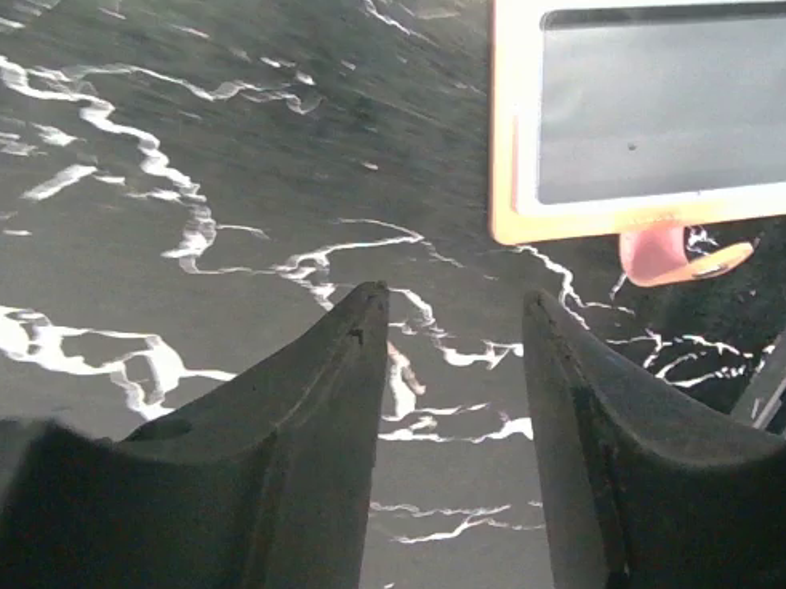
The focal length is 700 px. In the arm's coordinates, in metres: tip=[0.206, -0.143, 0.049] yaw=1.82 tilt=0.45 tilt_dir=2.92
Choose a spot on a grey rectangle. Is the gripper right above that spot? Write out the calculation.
Grey rectangle: at (684, 95)
Going straight down, the gripper lands at: (422, 223)
Gap right in the image: about 0.064 m
Gap up in the image: about 0.033 m
Image right, in the arm's axes = (cos(yaw), sin(yaw)) = (cos(1.82), sin(1.82)) = (-0.247, 0.969)
Image up, in the arm's axes = (-sin(yaw), cos(yaw)) = (-0.969, -0.247)
Move = gap right * image right + gap up * image up = 0.064 * (-0.247, 0.969) + 0.033 * (-0.969, -0.247) = (-0.048, 0.054) m
New position = tip + move = (0.206, -0.143) + (-0.048, 0.054) = (0.158, -0.089) m
Distance to move = sqrt((-0.048)^2 + 0.054^2) = 0.072 m
Lined up (within 0.02 m)? 0.072 >= 0.02, so no
